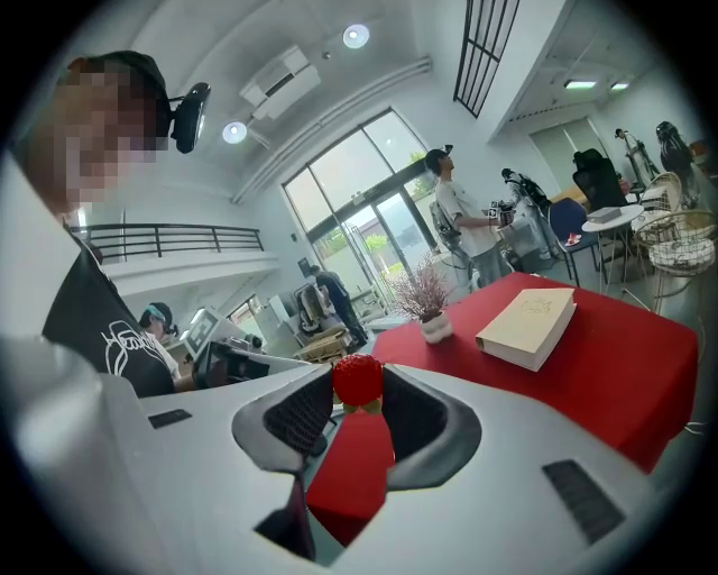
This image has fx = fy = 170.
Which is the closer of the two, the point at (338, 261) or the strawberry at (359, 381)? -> the strawberry at (359, 381)
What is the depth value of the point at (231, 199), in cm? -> roughly 382.4 cm
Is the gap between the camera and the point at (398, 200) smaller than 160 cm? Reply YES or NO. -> NO
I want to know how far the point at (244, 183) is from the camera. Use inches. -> roughly 153.1 in
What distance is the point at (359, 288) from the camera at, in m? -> roughly 4.103 m
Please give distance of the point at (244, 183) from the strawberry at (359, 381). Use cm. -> roughly 579.0 cm
